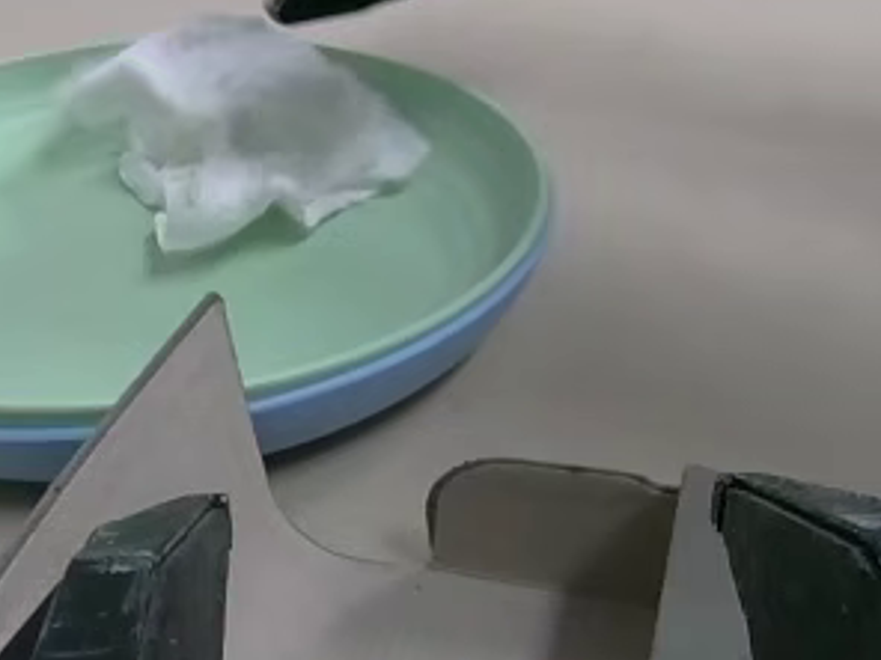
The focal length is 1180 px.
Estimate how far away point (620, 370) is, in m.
0.245
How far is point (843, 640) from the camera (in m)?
0.079
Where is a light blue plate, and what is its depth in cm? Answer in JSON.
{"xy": [293, 417], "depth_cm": 21.9}
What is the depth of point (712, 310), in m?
0.261
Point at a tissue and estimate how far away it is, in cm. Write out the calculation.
Pixel: (242, 120)
Edge pixels: (127, 186), (349, 71)
Size in the image = sqrt((349 - 127)^2 + (186 - 71)^2) = 250 px
True size ≈ 6.7 cm
Distance from the camera = focal length * true size / size in the image = 1180 * 6.7 / 250 = 31.6 cm
